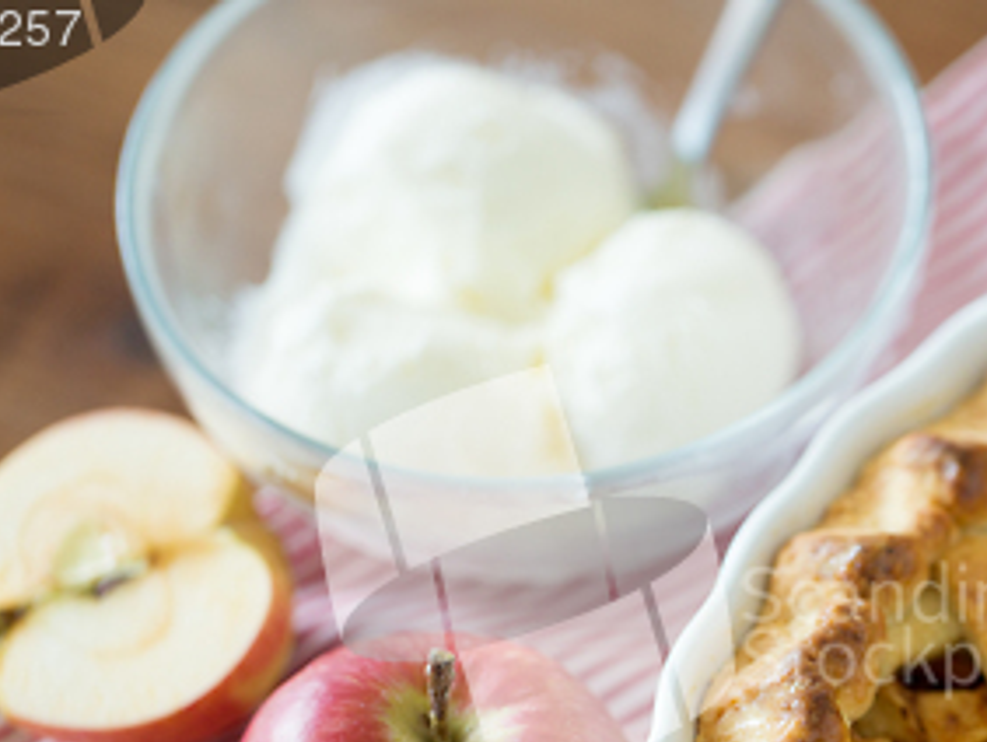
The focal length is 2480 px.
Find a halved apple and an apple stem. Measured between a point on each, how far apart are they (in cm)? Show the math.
Halved apple: at (120, 586), depth ≈ 49.3 cm
Apple stem: at (439, 701), depth ≈ 43.8 cm
Gap across the image ≈ 7.3 cm
Depth gap = 49.3 - 43.8 = 5.5 cm
Straight-line distance = √(gap across the image² + depth gap²) = √(7.3² + 5.5²) = 9.1 cm
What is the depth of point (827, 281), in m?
0.57
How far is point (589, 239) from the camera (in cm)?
55.4
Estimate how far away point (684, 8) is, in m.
0.58
